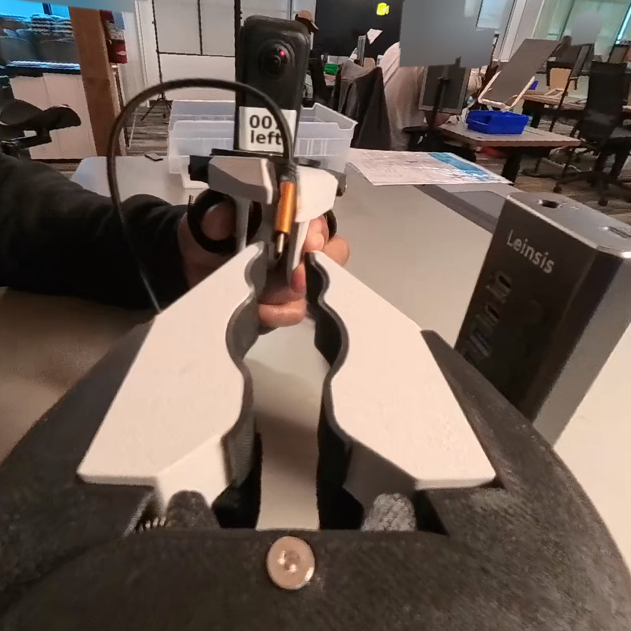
Of the two, the surface at x=274, y=573 and the surface at x=445, y=366, which one is farther back?
Answer: surface at x=445, y=366
Of the surface at x=323, y=524 and the surface at x=621, y=480, which lies nearer to the camera?
Answer: surface at x=323, y=524
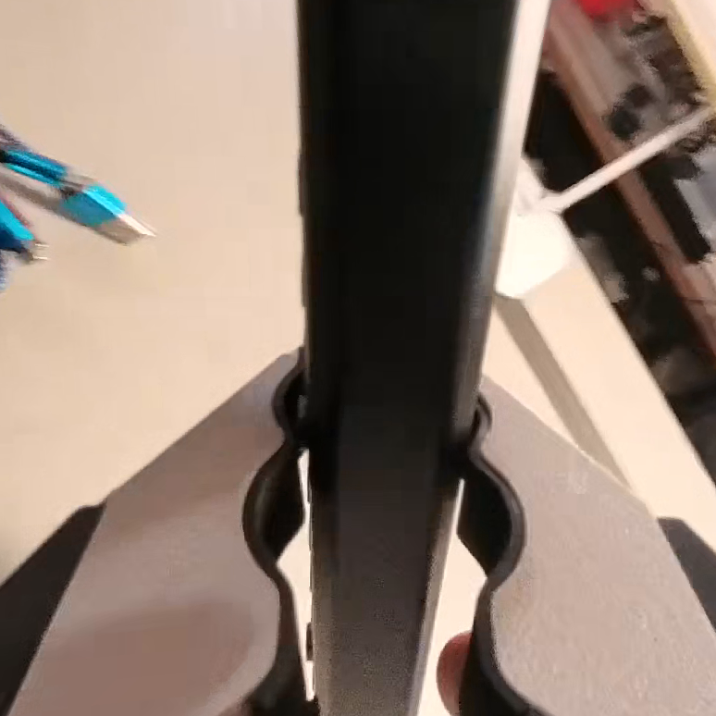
Of the two, the surface at x=225, y=5 and the surface at x=558, y=33, which one is farther back?
Answer: surface at x=558, y=33
Of the surface at x=662, y=475 and the surface at x=477, y=425, which lies nearer to the camera?
Answer: surface at x=477, y=425
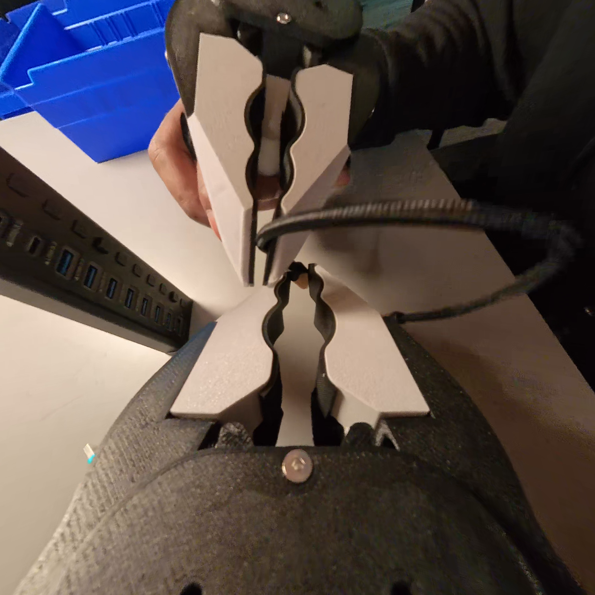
Of the two, the surface at x=539, y=201 and the surface at x=118, y=426, which one is farther back?
Answer: surface at x=539, y=201
Of the surface at x=376, y=361 and the surface at x=34, y=176, which lies nearer to the camera?
Answer: surface at x=376, y=361
